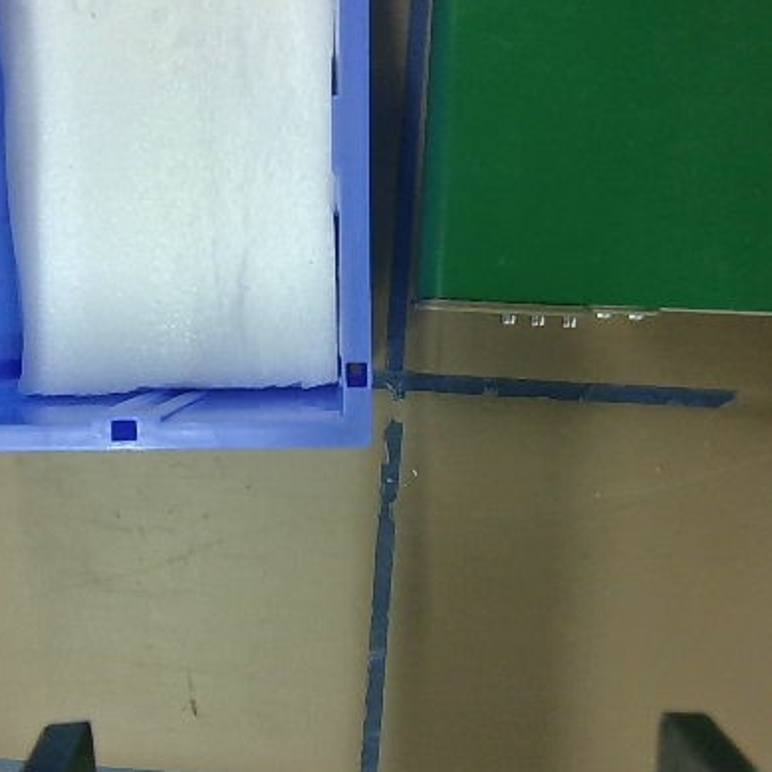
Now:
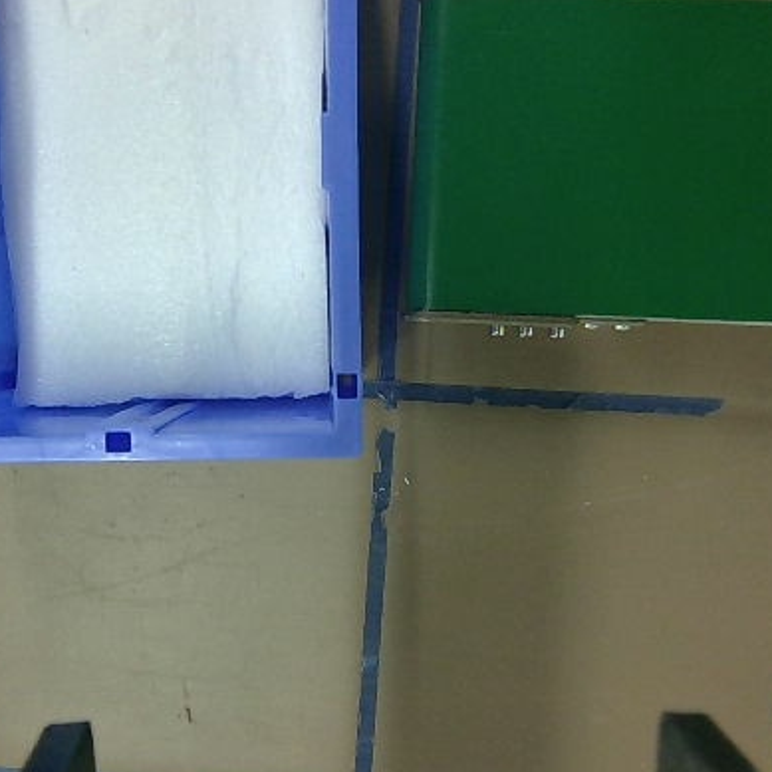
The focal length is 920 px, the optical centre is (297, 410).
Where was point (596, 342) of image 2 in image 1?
[609, 332]
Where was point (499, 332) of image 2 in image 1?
[510, 321]
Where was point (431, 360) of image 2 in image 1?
[442, 349]
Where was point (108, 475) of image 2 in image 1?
[113, 464]
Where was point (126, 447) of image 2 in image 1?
[131, 436]
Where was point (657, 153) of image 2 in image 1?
[673, 140]
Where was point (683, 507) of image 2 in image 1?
[695, 500]
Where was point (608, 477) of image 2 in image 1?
[619, 469]
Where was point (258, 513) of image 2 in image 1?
[265, 503]
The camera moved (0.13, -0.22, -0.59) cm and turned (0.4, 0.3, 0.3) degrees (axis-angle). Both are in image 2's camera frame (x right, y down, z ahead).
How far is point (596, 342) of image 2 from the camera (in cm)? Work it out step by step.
Same point in image 1: (609, 332)
Lens distortion: small
Corrected for the turn = (609, 332) rotated by (-0.4, -0.3, -0.3) degrees = (603, 337)
Parallax in x = 603 - 596 = 7 px, too small to triangulate
Depth by eye ~ 50.9 cm
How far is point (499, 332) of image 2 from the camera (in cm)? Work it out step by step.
Same point in image 1: (510, 321)
Lens distortion: small
Corrected for the turn = (510, 321) rotated by (-0.4, -0.3, -0.3) degrees = (504, 326)
Parallax in y = 326 - 332 = -6 px, too small to triangulate
Depth by eye ~ 50.7 cm
